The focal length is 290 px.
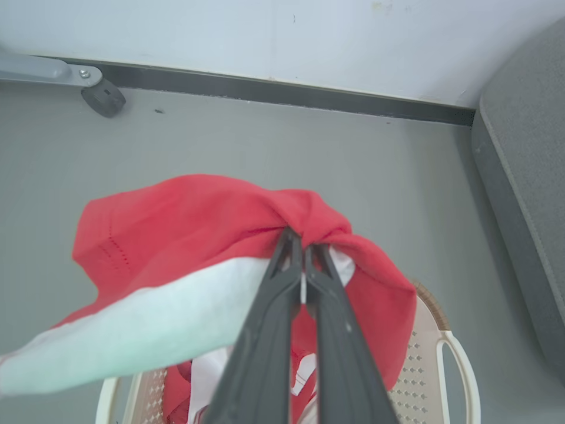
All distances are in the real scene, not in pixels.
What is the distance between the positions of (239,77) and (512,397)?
696 mm

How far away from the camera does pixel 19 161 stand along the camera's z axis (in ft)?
1.36

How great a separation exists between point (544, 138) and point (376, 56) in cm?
29.0

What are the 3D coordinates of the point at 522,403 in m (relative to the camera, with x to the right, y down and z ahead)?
(0.364, 0.290, 0.381)

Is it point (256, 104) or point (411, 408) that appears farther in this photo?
point (256, 104)

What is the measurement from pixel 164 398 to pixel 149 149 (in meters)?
0.35

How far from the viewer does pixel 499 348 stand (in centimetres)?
41.4

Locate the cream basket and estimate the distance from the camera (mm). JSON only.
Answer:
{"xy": [422, 364], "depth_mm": 287}

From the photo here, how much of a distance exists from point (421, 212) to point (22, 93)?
2.281 feet

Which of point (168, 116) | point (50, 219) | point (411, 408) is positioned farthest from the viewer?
point (168, 116)

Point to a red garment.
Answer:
(187, 218)

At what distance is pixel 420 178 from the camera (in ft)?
1.79

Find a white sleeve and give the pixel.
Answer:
[117, 339]

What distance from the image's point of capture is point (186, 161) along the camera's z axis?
0.47 m

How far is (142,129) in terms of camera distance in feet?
1.57

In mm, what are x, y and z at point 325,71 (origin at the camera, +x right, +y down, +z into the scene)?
(79, -253, 522)

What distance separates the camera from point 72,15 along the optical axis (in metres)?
0.45

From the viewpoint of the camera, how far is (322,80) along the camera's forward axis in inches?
21.30

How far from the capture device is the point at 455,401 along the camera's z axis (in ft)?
1.22

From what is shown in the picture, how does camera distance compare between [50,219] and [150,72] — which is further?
[150,72]
